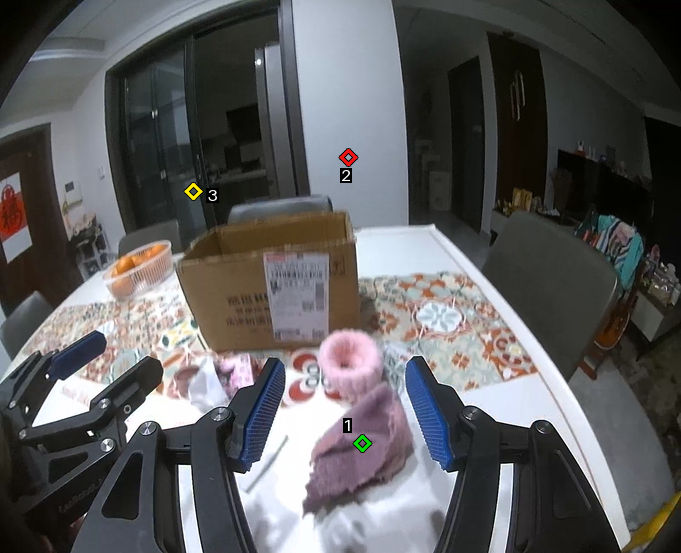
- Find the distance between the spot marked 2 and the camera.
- 1.34m.
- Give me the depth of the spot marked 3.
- 1.52m.
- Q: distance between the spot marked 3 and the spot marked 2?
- 1.09m.
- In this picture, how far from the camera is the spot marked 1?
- 0.20m.
